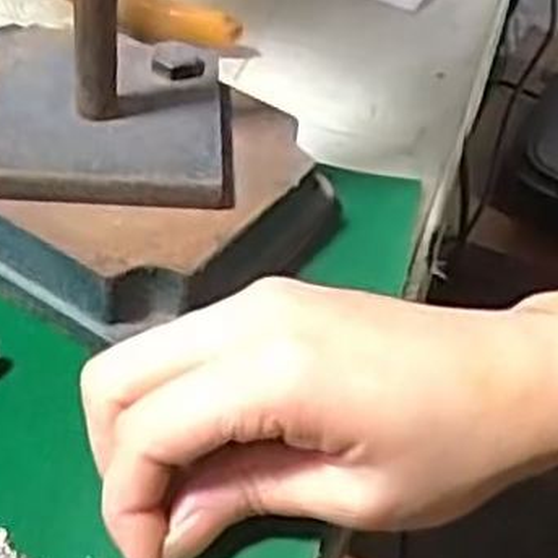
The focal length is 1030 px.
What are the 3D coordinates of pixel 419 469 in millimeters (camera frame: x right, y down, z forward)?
(34, 47, 254)

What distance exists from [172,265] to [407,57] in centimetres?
20.1

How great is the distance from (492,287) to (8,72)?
0.585 metres

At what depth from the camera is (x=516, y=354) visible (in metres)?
0.269

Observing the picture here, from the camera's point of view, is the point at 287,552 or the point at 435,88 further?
the point at 435,88

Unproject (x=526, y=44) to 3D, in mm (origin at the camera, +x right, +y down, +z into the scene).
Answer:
(260, -247, 1147)

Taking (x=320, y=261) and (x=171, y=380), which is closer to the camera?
(x=171, y=380)

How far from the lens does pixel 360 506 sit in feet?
0.844

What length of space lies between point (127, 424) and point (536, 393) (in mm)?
104

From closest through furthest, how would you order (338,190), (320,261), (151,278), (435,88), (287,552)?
(287,552), (151,278), (320,261), (338,190), (435,88)

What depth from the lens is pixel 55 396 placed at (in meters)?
0.313

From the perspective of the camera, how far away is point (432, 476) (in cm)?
25.6

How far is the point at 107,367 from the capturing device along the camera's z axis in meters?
0.268

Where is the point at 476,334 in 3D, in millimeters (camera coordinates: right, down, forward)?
(50, 15, 269)

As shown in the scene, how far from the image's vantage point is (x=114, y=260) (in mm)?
311

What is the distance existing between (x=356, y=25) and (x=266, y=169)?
16.8 cm

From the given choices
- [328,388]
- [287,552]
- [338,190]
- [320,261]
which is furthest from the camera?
[338,190]

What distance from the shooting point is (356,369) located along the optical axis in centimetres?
25.0

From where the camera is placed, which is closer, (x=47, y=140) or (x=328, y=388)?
(x=328, y=388)

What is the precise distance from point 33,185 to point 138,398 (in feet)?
0.315

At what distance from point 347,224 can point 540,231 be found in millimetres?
539

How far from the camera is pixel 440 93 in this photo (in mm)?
450

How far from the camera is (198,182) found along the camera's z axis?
327mm
